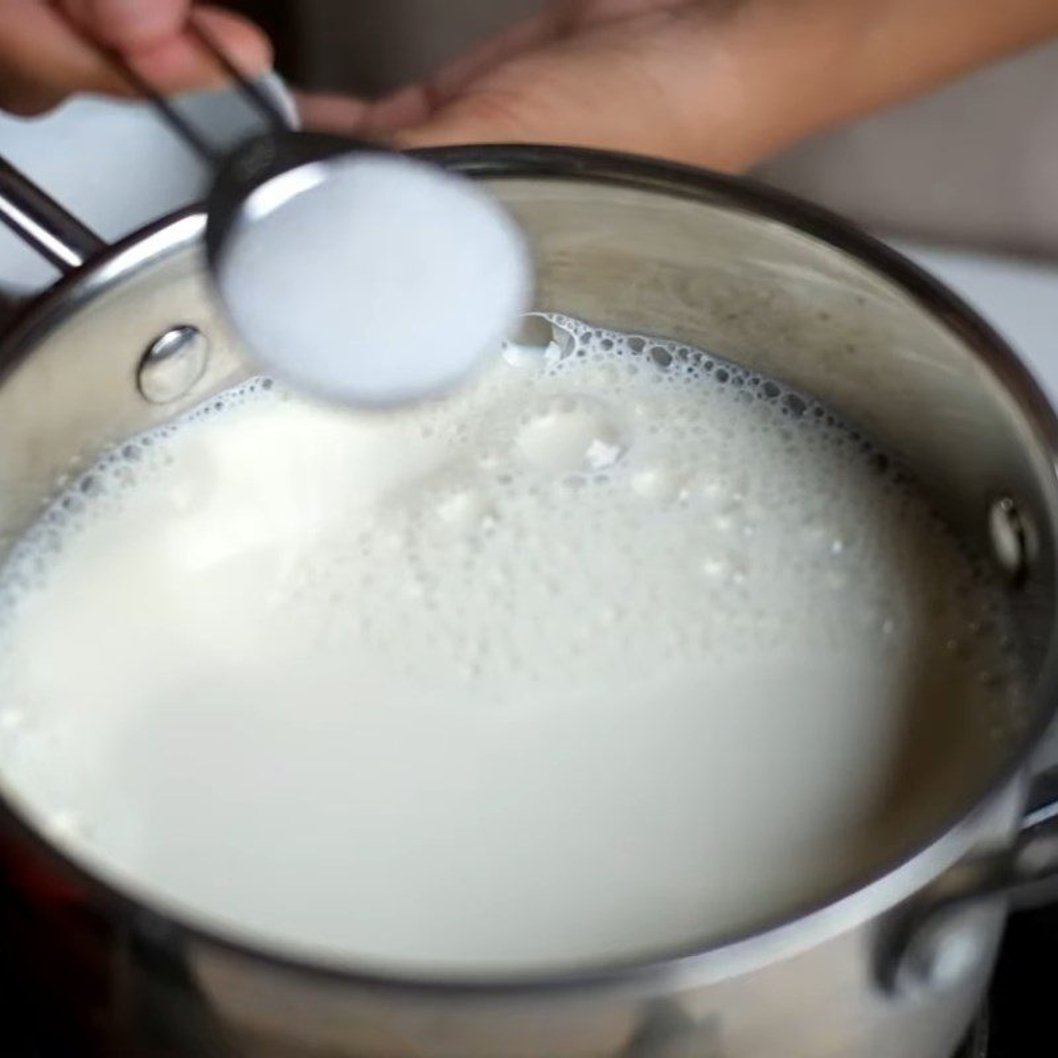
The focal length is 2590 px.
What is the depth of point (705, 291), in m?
0.371
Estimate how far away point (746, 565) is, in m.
0.354
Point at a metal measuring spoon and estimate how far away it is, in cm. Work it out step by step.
Pixel: (355, 257)
Opposite edges: (117, 58), (493, 352)
Span in the image = √((493 - 117)² + (352 - 58)²) = 477 px
Actual span ≈ 6.3 cm
Distance from the camera = focal length × actual span / span in the image = 2590 × 6.3 / 477 = 34.2 cm
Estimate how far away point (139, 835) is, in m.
0.319
